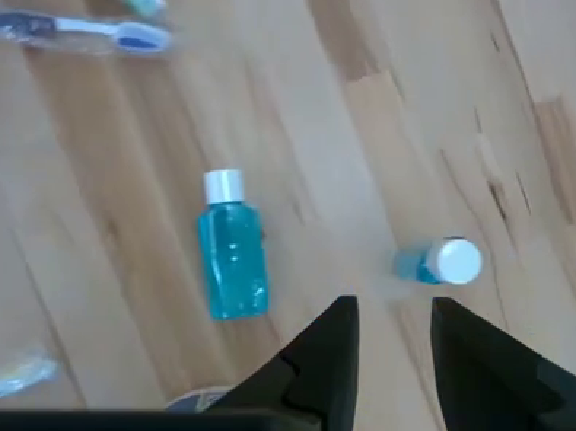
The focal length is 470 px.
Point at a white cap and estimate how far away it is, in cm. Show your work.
Pixel: (225, 179)
Opposite edges: (204, 188), (242, 184)
Apparent span = sqrt((242 - 204)^2 + (188 - 184)^2) = 38 px
Physical span: about 2.2 cm
Distance from the camera = focal length * physical span / apparent span = 470 * 2.2 / 38 = 27.2 cm
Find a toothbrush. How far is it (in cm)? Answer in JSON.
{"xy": [37, 29], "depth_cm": 28.1}
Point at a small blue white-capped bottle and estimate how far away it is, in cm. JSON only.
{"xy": [442, 262], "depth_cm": 23.5}
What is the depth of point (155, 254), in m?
0.297
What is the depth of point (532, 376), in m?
0.068
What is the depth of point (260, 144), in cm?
30.8
